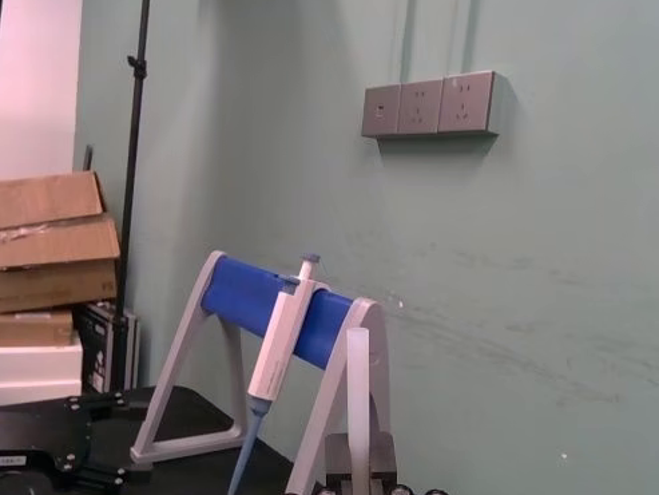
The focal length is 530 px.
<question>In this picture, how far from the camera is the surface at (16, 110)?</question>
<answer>227.8 centimeters</answer>
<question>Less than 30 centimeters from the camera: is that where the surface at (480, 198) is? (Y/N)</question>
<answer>N</answer>
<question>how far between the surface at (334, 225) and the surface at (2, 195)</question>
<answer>120.0 centimeters</answer>
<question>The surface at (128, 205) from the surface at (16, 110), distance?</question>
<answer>151.4 centimeters</answer>
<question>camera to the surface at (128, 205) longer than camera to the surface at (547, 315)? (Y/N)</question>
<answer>Y</answer>
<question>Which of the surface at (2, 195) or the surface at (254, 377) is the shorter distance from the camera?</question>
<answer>The surface at (254, 377)</answer>
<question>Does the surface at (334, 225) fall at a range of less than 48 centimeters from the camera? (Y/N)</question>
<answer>N</answer>
